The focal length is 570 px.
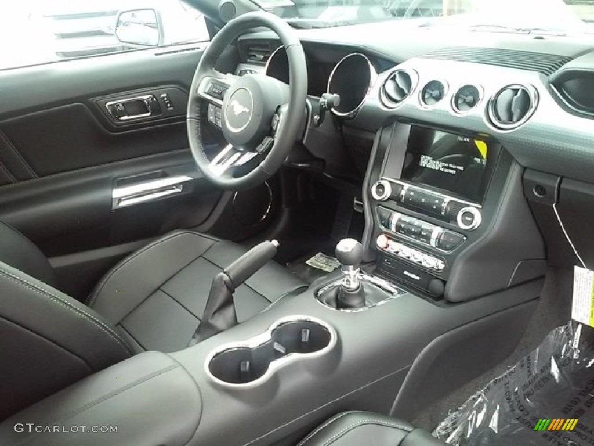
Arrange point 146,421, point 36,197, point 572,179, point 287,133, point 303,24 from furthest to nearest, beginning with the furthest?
point 303,24
point 36,197
point 287,133
point 572,179
point 146,421

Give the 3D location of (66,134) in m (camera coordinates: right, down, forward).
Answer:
(-0.70, -0.27, 1.72)

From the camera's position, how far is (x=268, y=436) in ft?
3.25

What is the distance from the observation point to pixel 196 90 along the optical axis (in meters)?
1.63

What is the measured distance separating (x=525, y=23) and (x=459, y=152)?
1.55 feet

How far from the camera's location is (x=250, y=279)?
5.11ft

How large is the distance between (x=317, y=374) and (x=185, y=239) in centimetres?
82

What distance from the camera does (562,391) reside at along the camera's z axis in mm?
1432

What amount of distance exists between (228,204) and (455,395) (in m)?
0.98

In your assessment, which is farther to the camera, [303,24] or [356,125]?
[303,24]

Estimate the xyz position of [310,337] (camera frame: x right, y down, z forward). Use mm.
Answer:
(27, 236, 1172)

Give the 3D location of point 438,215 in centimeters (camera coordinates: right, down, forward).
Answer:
(33, -2, 131)

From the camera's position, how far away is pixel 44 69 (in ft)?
5.62

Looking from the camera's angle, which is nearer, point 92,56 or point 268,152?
point 268,152

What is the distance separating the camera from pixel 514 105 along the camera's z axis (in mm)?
1170

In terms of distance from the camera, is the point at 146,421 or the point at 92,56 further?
the point at 92,56

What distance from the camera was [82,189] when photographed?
5.74ft

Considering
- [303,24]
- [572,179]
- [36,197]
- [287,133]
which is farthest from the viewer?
[303,24]

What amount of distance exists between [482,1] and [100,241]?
135 cm

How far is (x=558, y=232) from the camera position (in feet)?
4.13

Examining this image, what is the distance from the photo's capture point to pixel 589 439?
132 cm

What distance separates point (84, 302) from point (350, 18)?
129 centimetres

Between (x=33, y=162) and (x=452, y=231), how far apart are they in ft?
3.99
